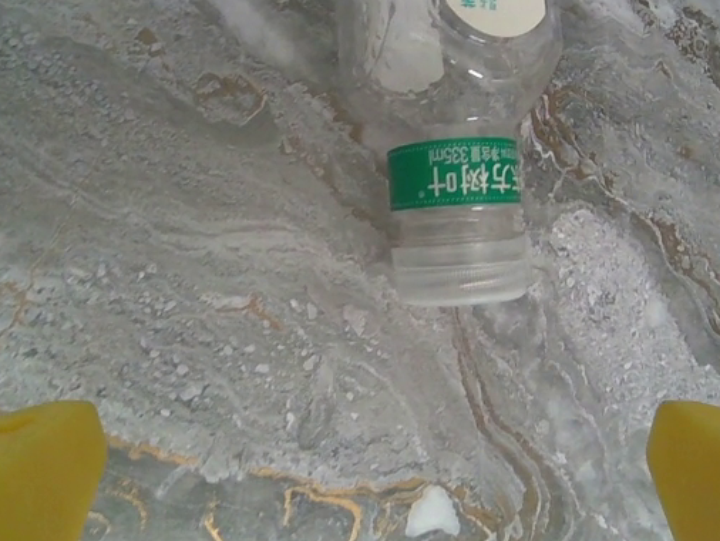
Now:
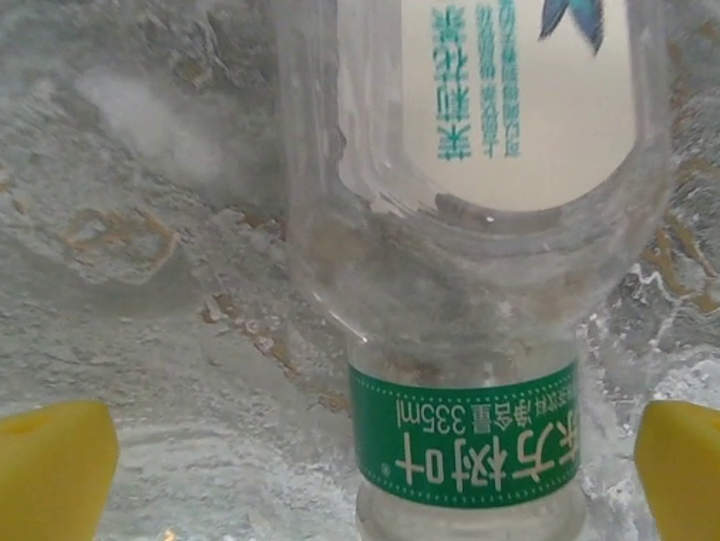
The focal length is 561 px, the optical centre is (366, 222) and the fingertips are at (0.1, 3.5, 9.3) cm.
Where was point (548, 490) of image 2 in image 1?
[507, 200]
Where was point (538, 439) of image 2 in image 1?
[503, 170]
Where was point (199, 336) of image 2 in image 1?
[278, 163]
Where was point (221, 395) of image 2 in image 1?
[290, 203]
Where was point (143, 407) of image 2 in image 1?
[240, 207]
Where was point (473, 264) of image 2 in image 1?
[474, 63]
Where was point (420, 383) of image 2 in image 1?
[442, 137]
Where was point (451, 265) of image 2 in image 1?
[464, 63]
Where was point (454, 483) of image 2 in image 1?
[462, 190]
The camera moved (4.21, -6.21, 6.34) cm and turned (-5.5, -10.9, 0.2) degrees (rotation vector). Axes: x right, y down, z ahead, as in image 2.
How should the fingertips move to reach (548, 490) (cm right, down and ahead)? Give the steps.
Match in image 1: (507, 200)
Lens distortion: small
Without the rotation = (507, 200) rotated by (5.5, 10.9, -0.2) degrees = (629, 141)
Disparity in y = 141 - 490 = -349 px
Pixels from centre = 141 - 222 = -81 px
Depth = (focal length * move down - pixels from centre * move ahead) / disparity = (561 * (-6.21) - (-81) * 6.34) / (-349) = (-3483.81 - (-513.54)) / (-349) = -2970.27 / (-349) = 8.5 cm
Right of the camera = (x - centre x) * depth / focal length = (548 - 366) * 8.5 / 561 = 2.8 cm
Down from the camera = (y - centre y) * depth / focal length = (490 - 222) * 8.5 / 561 = 4.1 cm
From the fingertips = (right, down, depth) - fingertips = (2.8, 4.1, 8.5) - (0.1, 3.5, 9.3) = (2.7, 0.6, -0.8) cm
Between the fingers? maybe
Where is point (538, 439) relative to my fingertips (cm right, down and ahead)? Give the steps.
Match in image 1: (503, 170)
Lens distortion: small
Without the rotation = (503, 170) rotated by (5.5, 10.9, -0.2) degrees = (626, 109)
Disparity in y = 109 - 439 = -330 px
Pixels from centre = 109 - 222 = -113 px
Depth = (focal length * move down - pixels from centre * move ahead) / disparity = (561 * (-6.21) - (-113) * 6.34) / (-330) = (-3483.81 - (-716.42)) / (-330) = -2767.39 / (-330) = 8.4 cm
Right of the camera = (x - centre x) * depth / focal length = (538 - 366) * 8.4 / 561 = 2.6 cm
Down from the camera = (y - centre y) * depth / focal length = (439 - 222) * 8.4 / 561 = 3.2 cm
From the fingertips = (right, down, depth) - fingertips = (2.6, 3.2, 8.4) - (0.1, 3.5, 9.3) = (2.5, -0.3, -0.9) cm
Between the fingers? maybe
